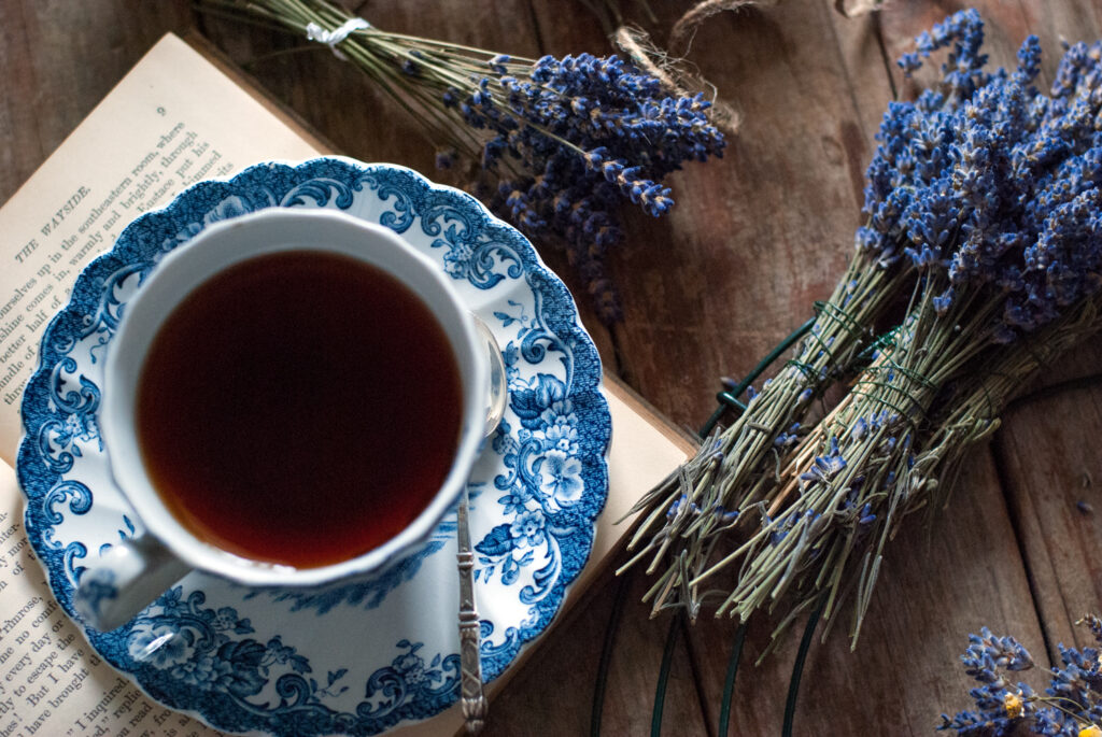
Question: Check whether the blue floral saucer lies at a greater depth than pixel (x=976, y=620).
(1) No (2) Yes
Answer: 1

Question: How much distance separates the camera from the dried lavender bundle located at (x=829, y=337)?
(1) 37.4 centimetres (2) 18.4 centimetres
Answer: 1

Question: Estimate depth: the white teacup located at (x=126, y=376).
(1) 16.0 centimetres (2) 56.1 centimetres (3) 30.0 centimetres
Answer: 3

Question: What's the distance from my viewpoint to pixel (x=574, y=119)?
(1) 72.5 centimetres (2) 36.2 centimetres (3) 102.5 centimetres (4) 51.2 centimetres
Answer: 2

